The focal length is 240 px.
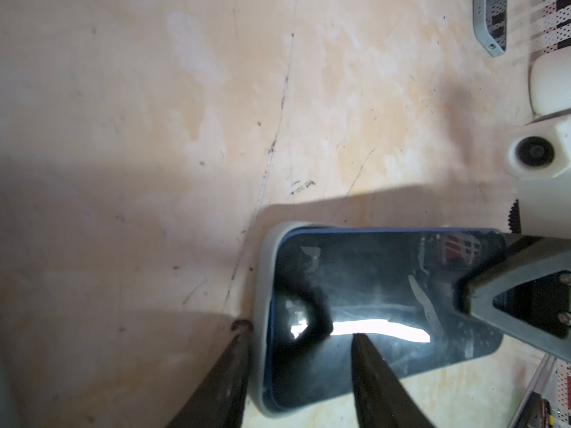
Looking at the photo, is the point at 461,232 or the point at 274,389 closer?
the point at 274,389

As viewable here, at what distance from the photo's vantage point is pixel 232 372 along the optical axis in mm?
72

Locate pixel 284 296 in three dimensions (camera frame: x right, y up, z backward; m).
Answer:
(0.000, -0.030, -0.096)

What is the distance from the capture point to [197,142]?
91 mm

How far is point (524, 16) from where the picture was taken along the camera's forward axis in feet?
1.16

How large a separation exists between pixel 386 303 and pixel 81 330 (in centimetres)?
11.5

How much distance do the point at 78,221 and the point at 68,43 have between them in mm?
47

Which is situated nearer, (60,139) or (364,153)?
(60,139)

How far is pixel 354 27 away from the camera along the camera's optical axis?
0.14m

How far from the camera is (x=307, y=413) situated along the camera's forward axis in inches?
4.74

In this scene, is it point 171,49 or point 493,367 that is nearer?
point 171,49

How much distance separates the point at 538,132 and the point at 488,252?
0.08 metres

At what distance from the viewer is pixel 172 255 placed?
0.286 feet

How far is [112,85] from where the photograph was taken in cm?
7.7

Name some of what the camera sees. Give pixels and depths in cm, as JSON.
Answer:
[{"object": "grey-blue phone case", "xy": [263, 281], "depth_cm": 9.7}, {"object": "screen", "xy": [380, 281], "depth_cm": 11.2}]

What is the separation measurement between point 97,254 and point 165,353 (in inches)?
1.50

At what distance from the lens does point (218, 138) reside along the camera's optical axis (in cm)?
9.5

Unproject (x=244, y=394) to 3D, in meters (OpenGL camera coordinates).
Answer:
(-0.014, -0.059, -0.086)
